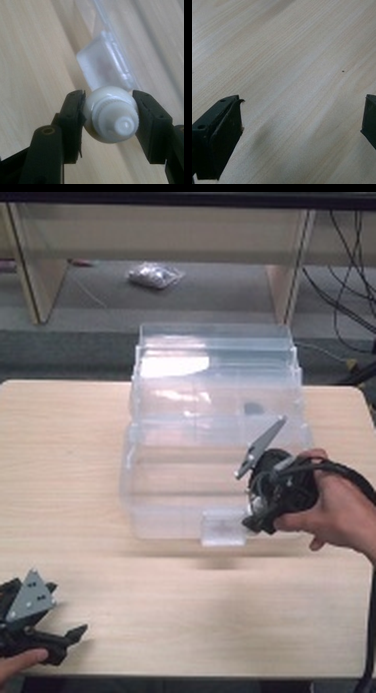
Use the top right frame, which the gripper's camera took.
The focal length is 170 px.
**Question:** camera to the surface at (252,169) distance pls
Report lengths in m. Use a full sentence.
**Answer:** Measured from the camera, the surface at (252,169) is 0.115 metres away.

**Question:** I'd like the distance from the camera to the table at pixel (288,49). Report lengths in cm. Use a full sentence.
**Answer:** The table at pixel (288,49) lies at roughly 15.5 centimetres from the camera.

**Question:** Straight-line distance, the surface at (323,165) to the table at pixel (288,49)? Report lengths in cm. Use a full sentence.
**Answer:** Measured point to point, the surface at (323,165) and the table at pixel (288,49) are 10.2 centimetres apart.

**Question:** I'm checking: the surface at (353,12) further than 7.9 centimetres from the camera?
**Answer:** yes

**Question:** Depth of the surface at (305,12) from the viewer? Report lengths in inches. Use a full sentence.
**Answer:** Along the camera's viewing axis, the surface at (305,12) is 6.8 inches out.

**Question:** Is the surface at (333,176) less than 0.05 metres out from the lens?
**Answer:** no

